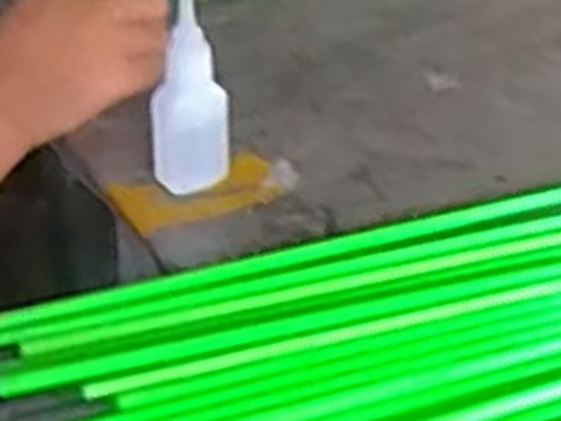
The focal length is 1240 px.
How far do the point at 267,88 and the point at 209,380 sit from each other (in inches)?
9.43

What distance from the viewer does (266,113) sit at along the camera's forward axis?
2.138 ft

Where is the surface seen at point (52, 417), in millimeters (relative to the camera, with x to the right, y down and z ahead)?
(-84, 76, 454)

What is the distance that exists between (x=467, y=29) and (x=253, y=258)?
0.27 meters

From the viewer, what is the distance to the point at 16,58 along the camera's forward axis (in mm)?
616

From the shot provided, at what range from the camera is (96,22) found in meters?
0.65

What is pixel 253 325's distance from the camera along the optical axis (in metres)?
0.50

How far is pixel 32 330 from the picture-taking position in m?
0.50

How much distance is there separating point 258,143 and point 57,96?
0.351 feet

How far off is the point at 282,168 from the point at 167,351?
156 mm

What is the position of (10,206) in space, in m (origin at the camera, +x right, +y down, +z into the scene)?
(-0.181, -0.003, 0.821)

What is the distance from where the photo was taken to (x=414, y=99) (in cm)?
67.2

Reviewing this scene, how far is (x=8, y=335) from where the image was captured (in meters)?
0.50

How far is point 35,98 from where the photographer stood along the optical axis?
0.62 meters

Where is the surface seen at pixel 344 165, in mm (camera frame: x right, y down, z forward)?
(32, -22, 619)

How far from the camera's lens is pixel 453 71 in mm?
698

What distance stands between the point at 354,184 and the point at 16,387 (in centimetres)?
21.4

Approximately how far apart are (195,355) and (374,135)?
20.4 cm

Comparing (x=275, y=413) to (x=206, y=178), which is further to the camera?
(x=206, y=178)
